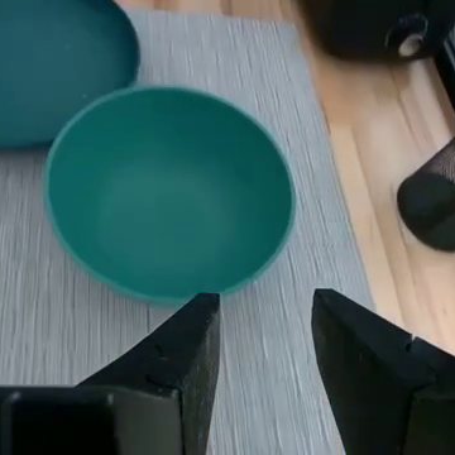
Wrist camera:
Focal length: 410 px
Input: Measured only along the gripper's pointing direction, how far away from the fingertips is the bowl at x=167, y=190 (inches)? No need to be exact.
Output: Approximately 8 inches.
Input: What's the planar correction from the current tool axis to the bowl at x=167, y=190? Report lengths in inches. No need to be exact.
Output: Left 2 inches; down 1 inch.
